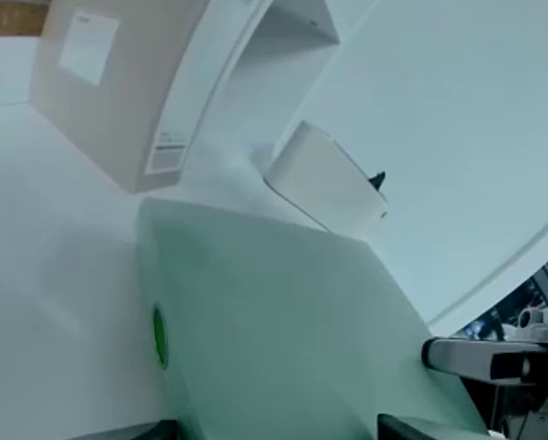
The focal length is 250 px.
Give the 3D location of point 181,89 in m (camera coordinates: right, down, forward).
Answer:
(-0.065, -0.097, 0.178)

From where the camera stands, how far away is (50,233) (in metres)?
0.132

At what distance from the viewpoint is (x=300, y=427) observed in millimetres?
77

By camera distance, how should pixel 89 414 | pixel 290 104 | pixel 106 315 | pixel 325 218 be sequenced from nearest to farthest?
1. pixel 89 414
2. pixel 106 315
3. pixel 325 218
4. pixel 290 104

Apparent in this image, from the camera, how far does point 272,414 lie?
7.8 cm

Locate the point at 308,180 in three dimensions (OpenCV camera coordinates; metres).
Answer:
(0.047, -0.054, 0.350)

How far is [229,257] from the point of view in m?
0.131

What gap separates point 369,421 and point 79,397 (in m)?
0.137

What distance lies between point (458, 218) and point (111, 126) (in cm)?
84.4

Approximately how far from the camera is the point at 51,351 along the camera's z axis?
8.2 centimetres

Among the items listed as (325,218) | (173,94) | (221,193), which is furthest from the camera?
(325,218)

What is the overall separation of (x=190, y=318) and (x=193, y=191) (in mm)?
181

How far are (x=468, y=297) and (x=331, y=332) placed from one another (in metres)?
0.902

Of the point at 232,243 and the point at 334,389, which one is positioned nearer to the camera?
the point at 334,389

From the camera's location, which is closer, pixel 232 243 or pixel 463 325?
pixel 232 243

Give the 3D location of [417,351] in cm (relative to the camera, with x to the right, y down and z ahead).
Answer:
(10.9, 9.2, 15.2)

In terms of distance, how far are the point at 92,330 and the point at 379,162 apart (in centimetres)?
75.9

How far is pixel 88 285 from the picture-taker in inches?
4.75

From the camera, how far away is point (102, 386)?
0.272 ft

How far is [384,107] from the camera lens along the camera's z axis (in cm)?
66.7

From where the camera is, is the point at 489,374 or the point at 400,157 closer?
the point at 489,374

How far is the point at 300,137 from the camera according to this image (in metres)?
0.343

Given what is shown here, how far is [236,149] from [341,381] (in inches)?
15.56
